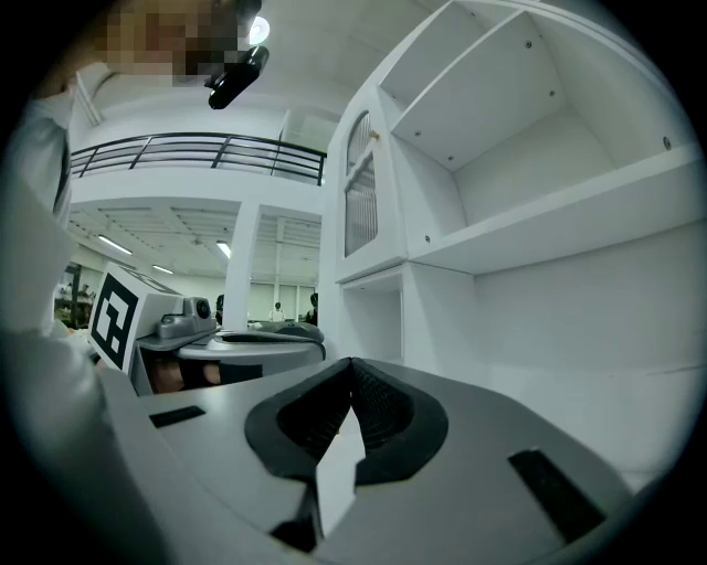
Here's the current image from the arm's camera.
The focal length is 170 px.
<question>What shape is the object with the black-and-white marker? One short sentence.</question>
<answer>It is shaped like a cube.</answer>
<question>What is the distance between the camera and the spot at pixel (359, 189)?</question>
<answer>approximately 0.444 m</answer>
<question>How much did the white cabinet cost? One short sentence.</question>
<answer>I can't tell the cabinet's price from the photo.</answer>
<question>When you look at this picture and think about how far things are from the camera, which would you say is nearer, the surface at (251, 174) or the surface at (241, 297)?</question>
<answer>the surface at (241, 297)</answer>
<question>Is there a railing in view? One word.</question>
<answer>Yes</answer>
